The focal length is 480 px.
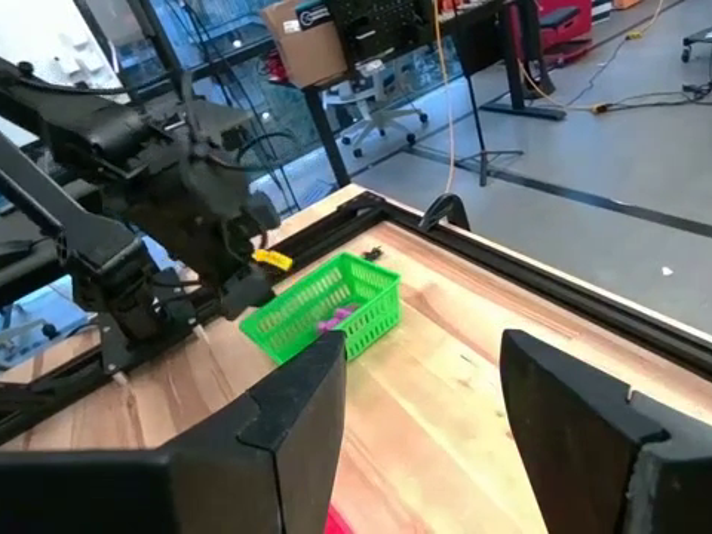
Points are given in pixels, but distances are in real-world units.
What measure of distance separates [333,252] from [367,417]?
0.317 metres

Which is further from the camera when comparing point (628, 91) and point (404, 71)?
point (404, 71)

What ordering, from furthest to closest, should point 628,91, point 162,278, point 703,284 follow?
point 628,91 > point 703,284 > point 162,278

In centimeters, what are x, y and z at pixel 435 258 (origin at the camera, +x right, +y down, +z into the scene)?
(10.2, -1.0, 60.7)

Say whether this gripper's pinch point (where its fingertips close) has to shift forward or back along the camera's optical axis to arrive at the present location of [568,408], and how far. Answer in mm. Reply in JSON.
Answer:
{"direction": "back", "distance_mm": 37}

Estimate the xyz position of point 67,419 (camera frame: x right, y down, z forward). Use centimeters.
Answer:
(-34.1, 18.1, 58.6)

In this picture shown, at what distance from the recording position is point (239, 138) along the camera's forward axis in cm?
102.5

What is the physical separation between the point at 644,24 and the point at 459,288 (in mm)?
4623

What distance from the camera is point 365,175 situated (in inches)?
126.04

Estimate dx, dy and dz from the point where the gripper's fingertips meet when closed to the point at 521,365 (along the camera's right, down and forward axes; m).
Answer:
(0.014, 0.000, -0.019)

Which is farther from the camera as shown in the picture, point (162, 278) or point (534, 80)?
point (534, 80)

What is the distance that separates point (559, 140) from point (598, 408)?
3.003 meters

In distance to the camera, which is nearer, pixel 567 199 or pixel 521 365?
pixel 521 365

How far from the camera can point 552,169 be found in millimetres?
2467

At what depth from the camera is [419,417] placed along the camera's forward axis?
41.5 cm

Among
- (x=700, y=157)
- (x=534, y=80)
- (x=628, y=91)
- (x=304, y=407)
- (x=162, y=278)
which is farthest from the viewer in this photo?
(x=534, y=80)

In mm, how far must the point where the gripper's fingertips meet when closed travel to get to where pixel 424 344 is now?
387

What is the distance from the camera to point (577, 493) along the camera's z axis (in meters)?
0.070

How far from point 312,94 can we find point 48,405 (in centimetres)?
219.5

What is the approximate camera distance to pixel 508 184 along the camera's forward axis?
2488 millimetres

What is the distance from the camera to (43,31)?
258.4 cm

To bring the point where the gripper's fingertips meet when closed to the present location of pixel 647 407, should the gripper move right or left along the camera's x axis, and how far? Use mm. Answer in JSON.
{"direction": "right", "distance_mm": 25}

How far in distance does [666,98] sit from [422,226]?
113.62 inches

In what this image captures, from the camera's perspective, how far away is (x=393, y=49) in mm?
2259

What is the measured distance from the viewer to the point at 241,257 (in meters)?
0.506

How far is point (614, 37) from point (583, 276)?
3.271 metres

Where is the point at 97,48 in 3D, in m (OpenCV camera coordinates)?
(-1.417, -1.202, 2.700)
